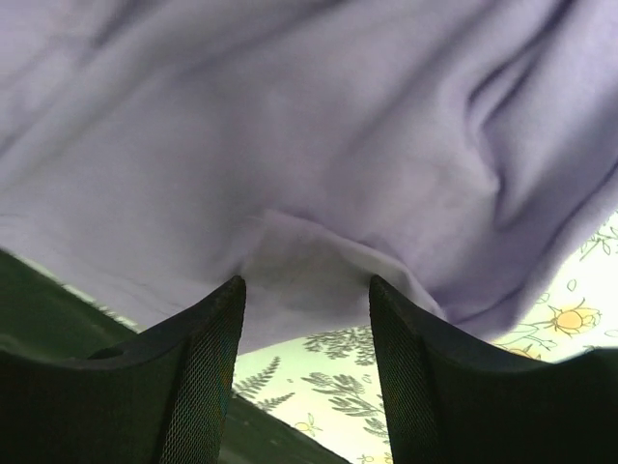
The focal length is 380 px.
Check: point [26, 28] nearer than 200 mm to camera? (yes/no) Yes.
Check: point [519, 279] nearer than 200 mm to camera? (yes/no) Yes.
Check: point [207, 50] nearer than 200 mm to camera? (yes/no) Yes.
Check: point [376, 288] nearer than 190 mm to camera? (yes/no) Yes.
